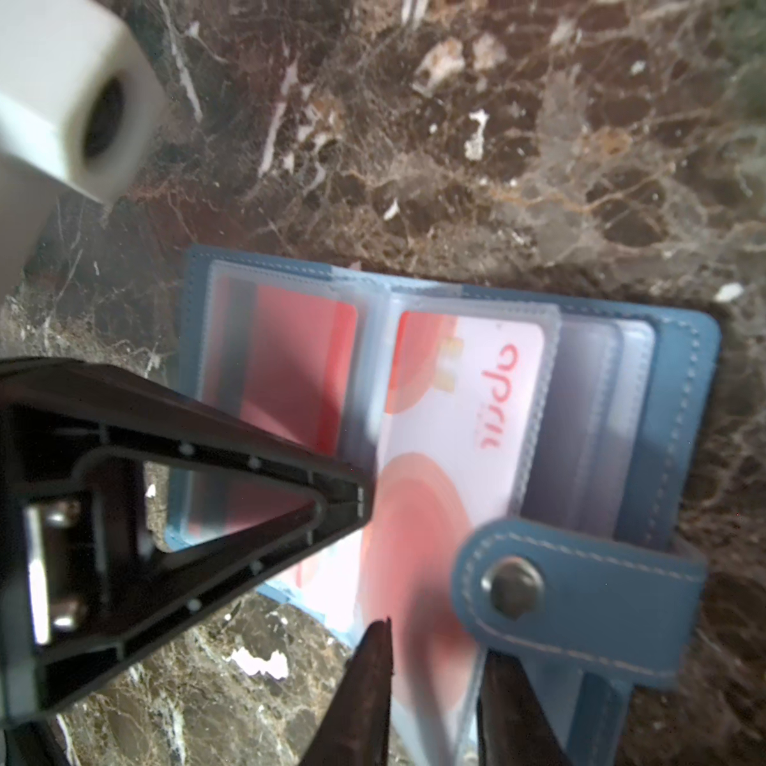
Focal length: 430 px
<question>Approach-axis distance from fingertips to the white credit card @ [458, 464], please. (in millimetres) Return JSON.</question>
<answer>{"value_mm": 23}</answer>
